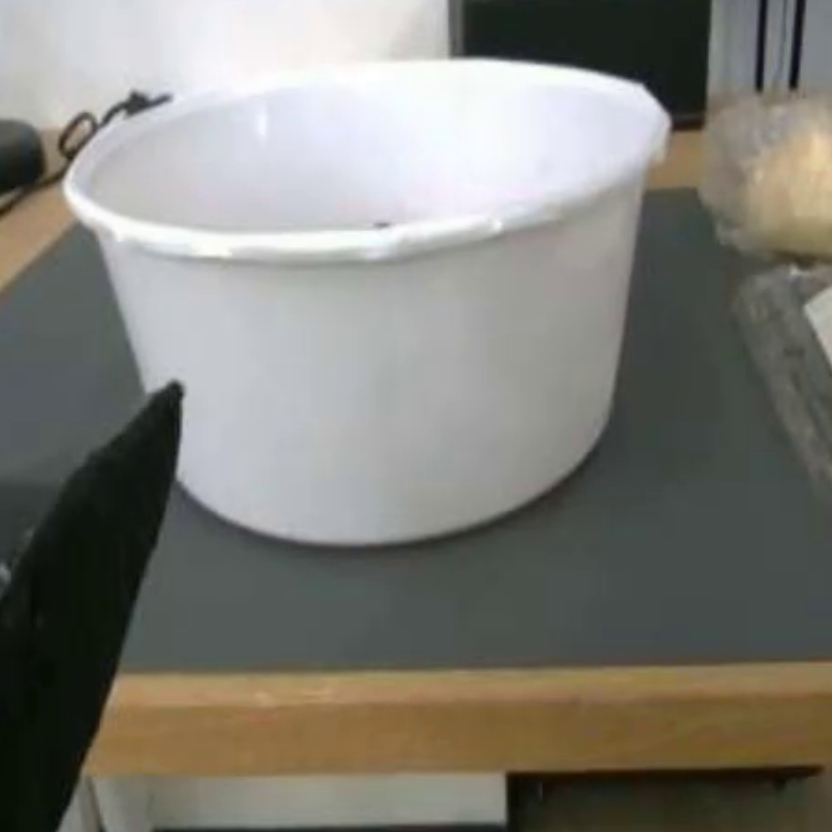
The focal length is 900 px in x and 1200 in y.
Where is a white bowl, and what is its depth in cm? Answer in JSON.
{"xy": [371, 259], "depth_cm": 25.4}
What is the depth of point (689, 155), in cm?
68.6
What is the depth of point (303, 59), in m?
0.867
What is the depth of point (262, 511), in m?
0.309
